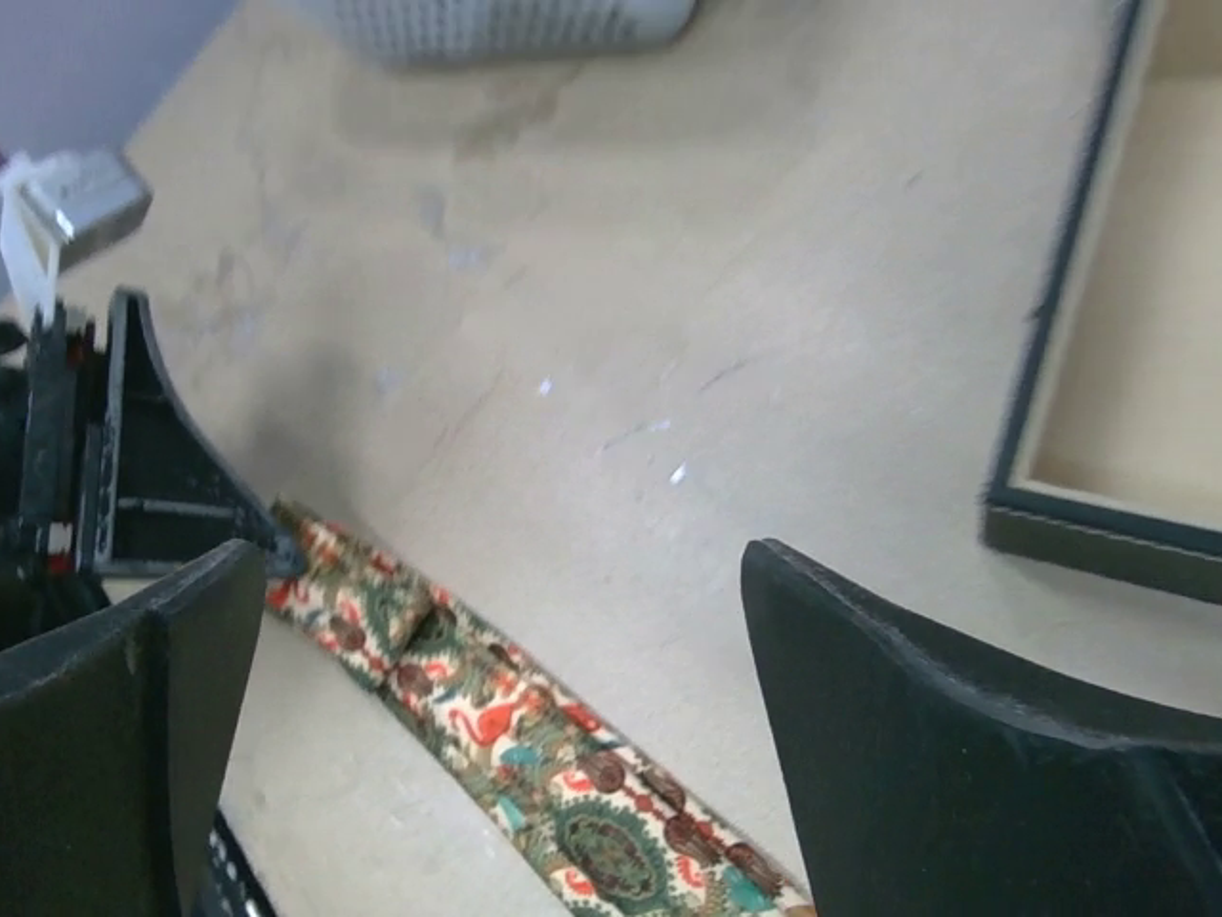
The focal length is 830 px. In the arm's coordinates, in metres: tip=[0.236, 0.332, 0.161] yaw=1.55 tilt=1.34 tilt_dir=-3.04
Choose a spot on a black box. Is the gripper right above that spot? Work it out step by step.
Black box: pixel (1188, 268)
Where the gripper would land: (722, 680)
Offset right in the picture ≈ 0.154 m
Offset up in the picture ≈ 0.107 m
Picture right, in the arm's axes = (cos(yaw), sin(yaw)) = (cos(1.55), sin(1.55)) = (0.021, 1.000)
Picture up, in the arm's axes = (-sin(yaw), cos(yaw)) = (-1.000, 0.021)
Move = offset right × picture right + offset up × picture up = 0.154 × (0.021, 1.000) + 0.107 × (-1.000, 0.021) = (-0.104, 0.156) m
New position = tip + move = (0.236, 0.332) + (-0.104, 0.156) = (0.132, 0.488) m
Length of the move = √((-0.104)² + 0.156²) = 0.187 m
Lined up (within 0.02 m)? 0.187 ≥ 0.02, so no
